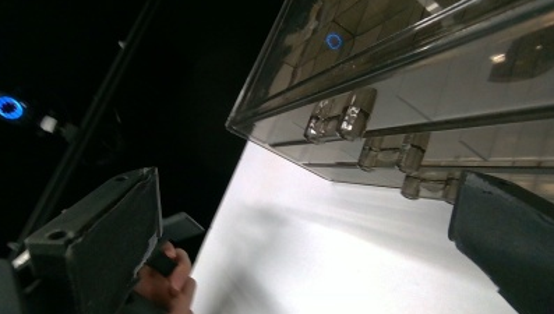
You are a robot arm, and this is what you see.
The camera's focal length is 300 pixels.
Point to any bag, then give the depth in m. not in view
Which would the camera see as farther away: the handles at (341, 120) or the spot at (130, 49)? the spot at (130, 49)
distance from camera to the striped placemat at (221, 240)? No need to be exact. can't see any striped placemat
How far back from the lens is the spot at (505, 283)? No need to be exact. 0.07m
What's the depth to the spot at (443, 223)? No need to be exact. 0.17m
